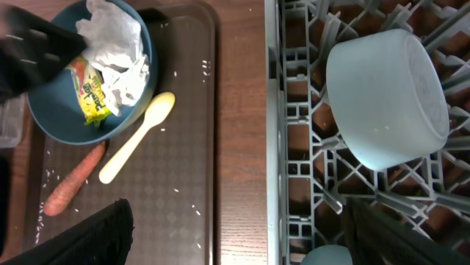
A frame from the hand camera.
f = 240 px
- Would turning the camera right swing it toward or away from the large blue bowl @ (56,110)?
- Away from
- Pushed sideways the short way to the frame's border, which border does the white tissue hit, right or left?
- Left
